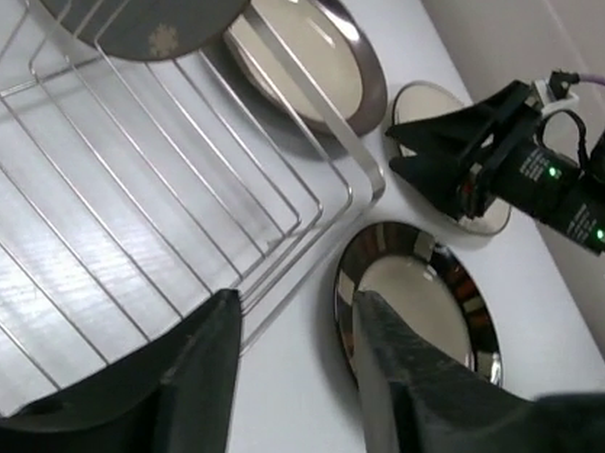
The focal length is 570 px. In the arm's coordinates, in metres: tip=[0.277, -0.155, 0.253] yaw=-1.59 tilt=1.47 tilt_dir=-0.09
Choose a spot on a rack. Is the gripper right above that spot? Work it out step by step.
Rack: at (57, 196)
Going straight down, the gripper lands at: (49, 451)
Gap right in the image ≈ -0.034 m
Gap up in the image ≈ 0.155 m
Image right, in the arm's axes = (cos(yaw), sin(yaw)) = (cos(-1.59), sin(-1.59)) = (-0.019, -1.000)
Image up, in the arm's axes = (-sin(yaw), cos(yaw)) = (1.000, -0.019)
Move = gap right × image right + gap up × image up = -0.034 × (-0.019, -1.000) + 0.155 × (1.000, -0.019) = (0.156, 0.031) m
Goal = tip + move = (0.277, -0.155) + (0.156, 0.031) = (0.433, -0.124) m
Length of the move = √(0.156² + 0.031²) = 0.159 m
Lined up (within 0.02 m)? 0.159 ≥ 0.02, so no
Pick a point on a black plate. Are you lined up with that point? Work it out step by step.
Black plate: at (382, 240)
Going straight down, the gripper lands at: (49, 451)
Gap right in the image ≈ 0.254 m
Gap up in the image ≈ 0.224 m
Image right, in the arm's axes = (cos(yaw), sin(yaw)) = (cos(-1.59), sin(-1.59)) = (-0.019, -1.000)
Image up, in the arm's axes = (-sin(yaw), cos(yaw)) = (1.000, -0.019)
Move = gap right × image right + gap up × image up = 0.254 × (-0.019, -1.000) + 0.224 × (1.000, -0.019) = (0.219, -0.258) m
Goal = tip + move = (0.277, -0.155) + (0.219, -0.258) = (0.496, -0.413) m
Length of the move = √(0.219² + (-0.258)²) = 0.338 m
Lined up (within 0.02 m)? 0.338 ≥ 0.02, so no
